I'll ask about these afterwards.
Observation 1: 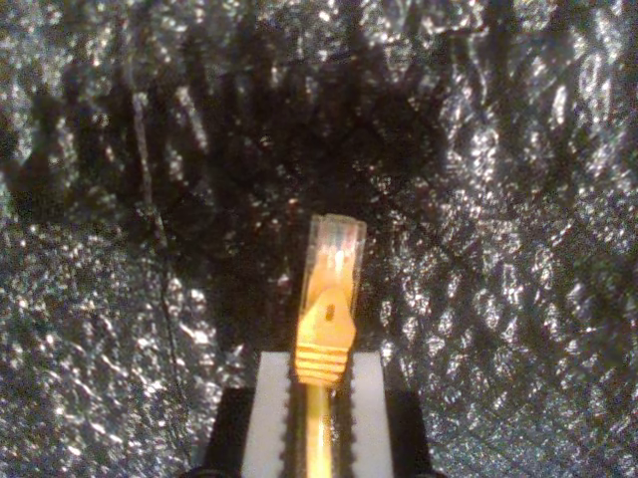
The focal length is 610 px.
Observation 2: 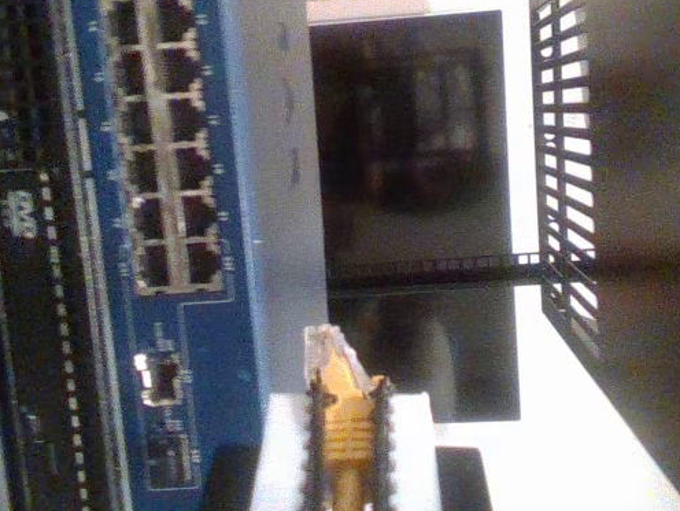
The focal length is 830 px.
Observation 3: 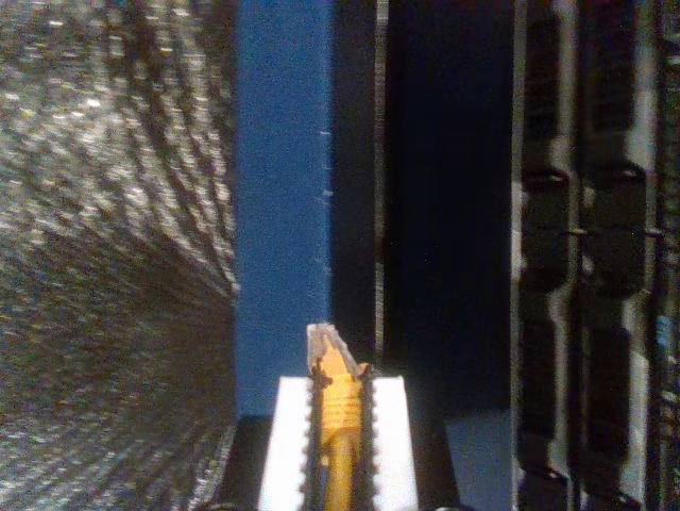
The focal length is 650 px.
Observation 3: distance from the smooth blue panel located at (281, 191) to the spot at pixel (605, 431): 17.1 centimetres.
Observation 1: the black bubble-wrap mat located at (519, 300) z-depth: 15.8 centimetres.
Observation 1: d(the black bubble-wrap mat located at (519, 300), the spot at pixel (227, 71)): 9.4 centimetres.
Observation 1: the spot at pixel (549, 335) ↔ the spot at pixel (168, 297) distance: 10.1 centimetres.
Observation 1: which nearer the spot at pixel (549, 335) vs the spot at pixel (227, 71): The spot at pixel (227, 71).
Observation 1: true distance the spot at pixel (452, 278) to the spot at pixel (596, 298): 4.3 centimetres.
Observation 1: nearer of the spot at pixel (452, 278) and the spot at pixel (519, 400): The spot at pixel (452, 278).
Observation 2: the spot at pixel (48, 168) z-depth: 23.7 centimetres.
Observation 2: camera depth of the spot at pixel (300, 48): 39.8 centimetres.
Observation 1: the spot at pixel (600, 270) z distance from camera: 15.8 centimetres.
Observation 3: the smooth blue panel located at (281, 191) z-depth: 30.6 centimetres.
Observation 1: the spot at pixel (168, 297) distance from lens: 13.6 centimetres.
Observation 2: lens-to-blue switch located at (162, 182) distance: 24.7 centimetres.
